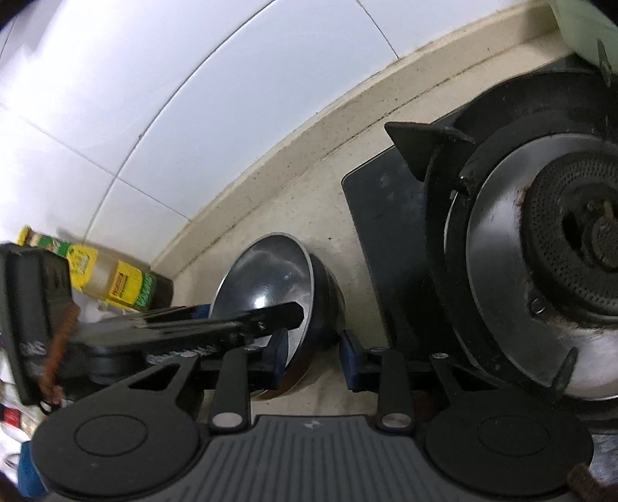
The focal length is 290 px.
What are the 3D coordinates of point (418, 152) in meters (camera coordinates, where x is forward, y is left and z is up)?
(0.141, -0.059, 0.064)

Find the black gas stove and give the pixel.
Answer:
[559,239]

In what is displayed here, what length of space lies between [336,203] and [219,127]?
14.2 cm

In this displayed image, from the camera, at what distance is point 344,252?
224 millimetres

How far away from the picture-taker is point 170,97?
21.5 centimetres

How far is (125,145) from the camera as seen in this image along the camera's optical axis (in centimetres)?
24.4

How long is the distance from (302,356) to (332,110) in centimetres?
22.4

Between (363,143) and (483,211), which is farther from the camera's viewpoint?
(363,143)

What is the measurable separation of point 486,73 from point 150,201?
0.403m

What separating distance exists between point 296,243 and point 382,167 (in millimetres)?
115

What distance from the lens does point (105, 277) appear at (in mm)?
318

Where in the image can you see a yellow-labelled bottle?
[115, 281]

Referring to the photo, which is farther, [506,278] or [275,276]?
[275,276]

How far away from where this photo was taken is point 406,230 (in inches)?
7.49

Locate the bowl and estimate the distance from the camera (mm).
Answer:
(266, 277), 196 mm

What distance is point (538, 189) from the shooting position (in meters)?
0.110

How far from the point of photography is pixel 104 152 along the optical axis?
0.799ft

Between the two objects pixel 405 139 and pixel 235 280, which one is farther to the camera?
pixel 235 280

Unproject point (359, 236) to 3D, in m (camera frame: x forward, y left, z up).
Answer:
(0.217, -0.037, 0.024)

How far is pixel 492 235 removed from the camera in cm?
14.2
